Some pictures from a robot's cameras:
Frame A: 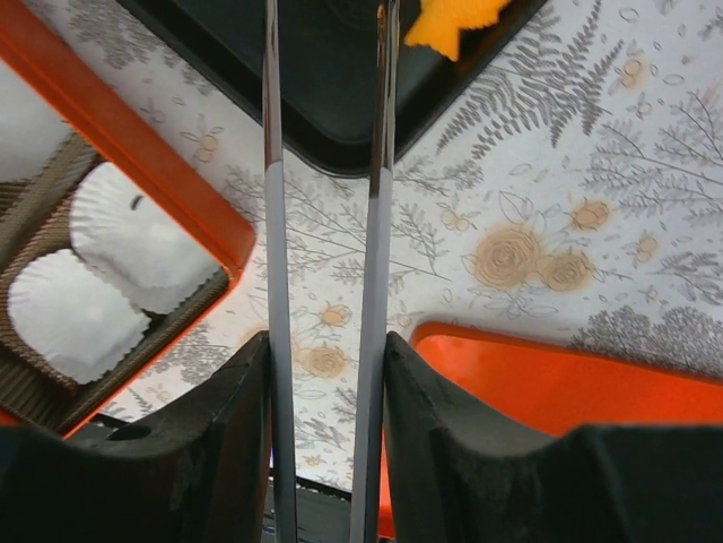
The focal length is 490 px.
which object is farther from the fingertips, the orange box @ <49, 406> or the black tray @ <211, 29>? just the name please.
the orange box
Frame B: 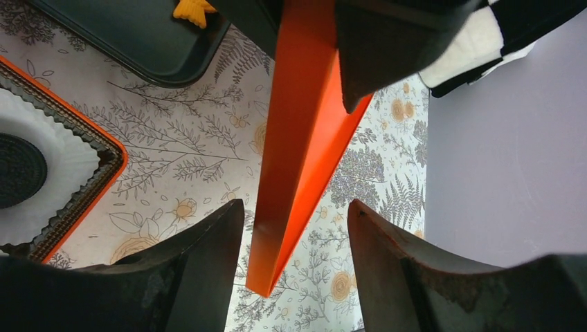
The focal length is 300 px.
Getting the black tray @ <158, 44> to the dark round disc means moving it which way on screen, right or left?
left
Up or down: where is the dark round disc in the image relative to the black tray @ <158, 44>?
down
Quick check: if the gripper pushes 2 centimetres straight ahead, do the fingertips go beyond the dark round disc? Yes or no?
no
